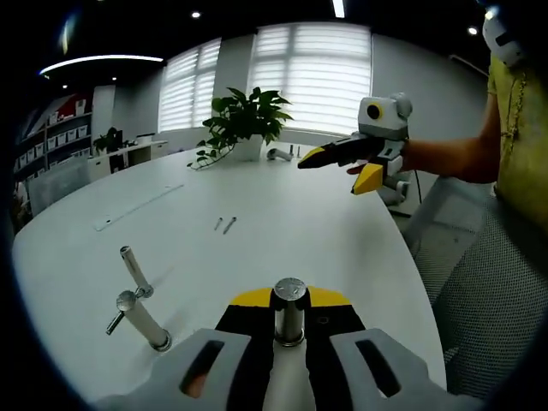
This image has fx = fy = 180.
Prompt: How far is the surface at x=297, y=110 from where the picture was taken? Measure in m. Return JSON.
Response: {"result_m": 2.15}

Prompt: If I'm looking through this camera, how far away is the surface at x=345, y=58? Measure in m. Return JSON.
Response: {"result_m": 1.67}

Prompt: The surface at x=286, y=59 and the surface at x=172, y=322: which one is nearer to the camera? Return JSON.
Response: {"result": "surface at x=172, y=322"}

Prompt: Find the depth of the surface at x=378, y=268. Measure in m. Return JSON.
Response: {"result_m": 0.22}

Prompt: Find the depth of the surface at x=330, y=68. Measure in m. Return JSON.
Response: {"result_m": 1.79}

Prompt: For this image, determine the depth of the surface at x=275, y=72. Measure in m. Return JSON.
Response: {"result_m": 2.00}

